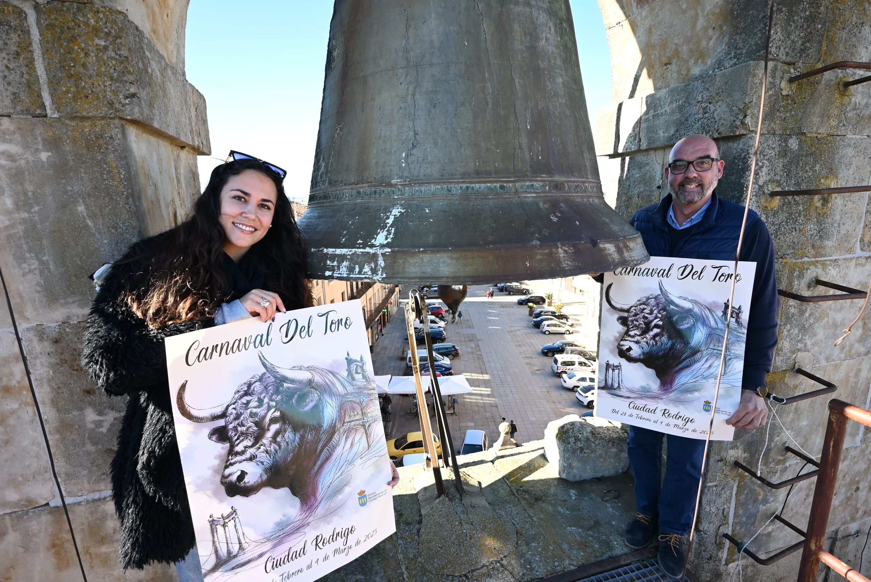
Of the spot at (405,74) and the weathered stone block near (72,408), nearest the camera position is the spot at (405,74).
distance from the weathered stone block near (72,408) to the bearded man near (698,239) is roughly 2.38 meters
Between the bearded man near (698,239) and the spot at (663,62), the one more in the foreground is the bearded man near (698,239).
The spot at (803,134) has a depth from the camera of 2.22 meters.
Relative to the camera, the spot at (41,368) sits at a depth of 1.81 meters.
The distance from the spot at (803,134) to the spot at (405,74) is 1.77 meters.
